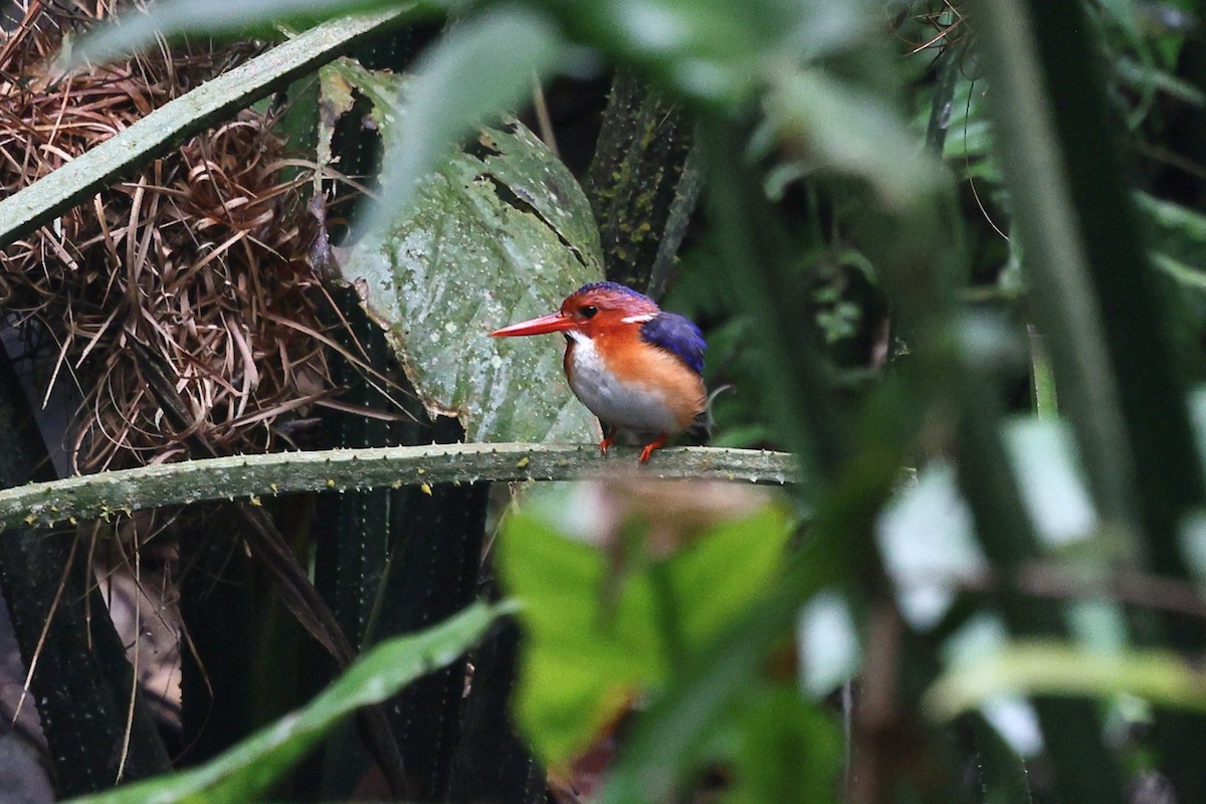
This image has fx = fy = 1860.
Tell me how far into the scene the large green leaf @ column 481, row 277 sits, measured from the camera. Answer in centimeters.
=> About 49.1 cm
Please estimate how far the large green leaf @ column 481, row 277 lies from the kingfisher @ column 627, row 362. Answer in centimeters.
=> About 10.9 cm
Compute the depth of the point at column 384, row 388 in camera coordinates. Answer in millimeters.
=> About 536 mm
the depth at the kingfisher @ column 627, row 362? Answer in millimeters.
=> About 590 mm
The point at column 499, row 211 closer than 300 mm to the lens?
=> No
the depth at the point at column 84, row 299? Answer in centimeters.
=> About 50.3 cm
